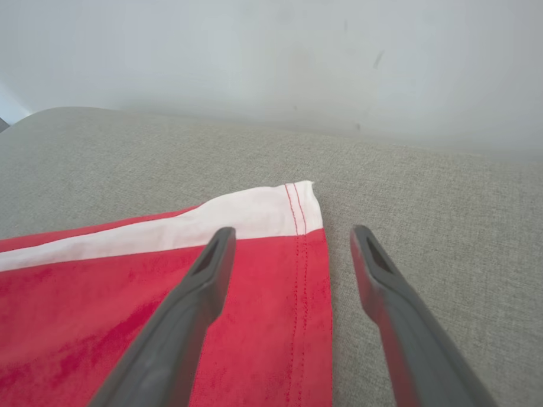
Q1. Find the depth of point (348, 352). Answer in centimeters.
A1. about 12.5 centimeters

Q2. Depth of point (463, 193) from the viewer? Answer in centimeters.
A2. about 17.3 centimeters

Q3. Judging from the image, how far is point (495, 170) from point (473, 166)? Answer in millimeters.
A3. about 14 millimeters

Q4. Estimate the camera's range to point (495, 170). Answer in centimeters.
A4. about 18.0 centimeters

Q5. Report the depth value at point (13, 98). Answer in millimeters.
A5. about 840 millimeters

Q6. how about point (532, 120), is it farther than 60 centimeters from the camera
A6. no

